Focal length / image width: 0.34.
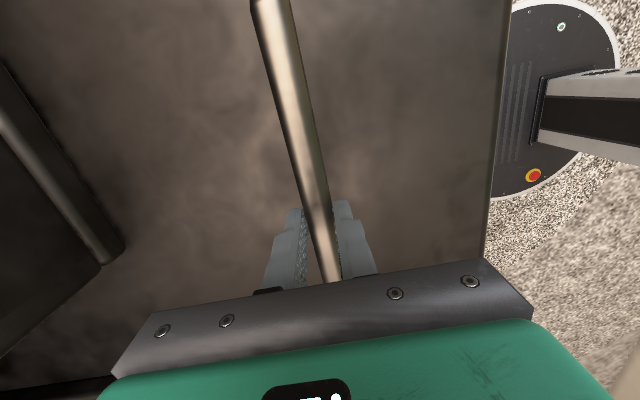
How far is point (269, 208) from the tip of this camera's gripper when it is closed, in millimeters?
112

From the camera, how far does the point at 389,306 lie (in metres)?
0.06

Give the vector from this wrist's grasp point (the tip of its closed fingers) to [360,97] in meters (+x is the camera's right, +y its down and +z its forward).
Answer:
(0.037, -0.104, 0.051)

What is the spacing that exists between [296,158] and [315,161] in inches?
0.44

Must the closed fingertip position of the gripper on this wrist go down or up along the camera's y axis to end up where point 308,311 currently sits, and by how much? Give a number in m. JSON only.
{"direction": "down", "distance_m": 0.021}

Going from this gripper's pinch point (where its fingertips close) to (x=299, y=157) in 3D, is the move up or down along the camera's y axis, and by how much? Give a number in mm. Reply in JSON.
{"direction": "up", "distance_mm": 36}

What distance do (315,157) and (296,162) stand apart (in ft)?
0.04

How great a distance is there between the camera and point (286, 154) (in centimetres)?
23.6

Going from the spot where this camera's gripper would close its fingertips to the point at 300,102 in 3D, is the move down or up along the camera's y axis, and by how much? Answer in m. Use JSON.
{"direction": "up", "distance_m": 0.063}

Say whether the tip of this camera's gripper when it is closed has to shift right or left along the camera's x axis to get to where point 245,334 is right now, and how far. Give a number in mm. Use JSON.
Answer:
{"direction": "left", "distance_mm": 21}

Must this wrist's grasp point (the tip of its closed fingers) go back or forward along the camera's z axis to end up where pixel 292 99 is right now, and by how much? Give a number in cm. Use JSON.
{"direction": "back", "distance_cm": 4.0}

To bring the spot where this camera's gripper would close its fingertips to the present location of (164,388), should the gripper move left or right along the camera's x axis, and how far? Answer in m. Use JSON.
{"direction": "left", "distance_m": 0.037}

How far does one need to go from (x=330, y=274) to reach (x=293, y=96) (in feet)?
0.41

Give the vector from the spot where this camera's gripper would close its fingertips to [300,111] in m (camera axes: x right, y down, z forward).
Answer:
(-0.010, -0.059, -0.037)

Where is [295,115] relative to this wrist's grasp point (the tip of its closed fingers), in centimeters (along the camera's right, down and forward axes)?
(-1.3, -5.7, -3.7)

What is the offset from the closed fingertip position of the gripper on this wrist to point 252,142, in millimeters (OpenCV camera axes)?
(-66, -67, 66)

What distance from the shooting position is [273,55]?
0.381ft

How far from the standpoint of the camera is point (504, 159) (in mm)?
771

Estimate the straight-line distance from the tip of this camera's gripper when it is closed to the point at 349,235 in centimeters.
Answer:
4.9

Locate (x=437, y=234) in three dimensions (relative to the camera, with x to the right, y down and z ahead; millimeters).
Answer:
(139, 41, 280)
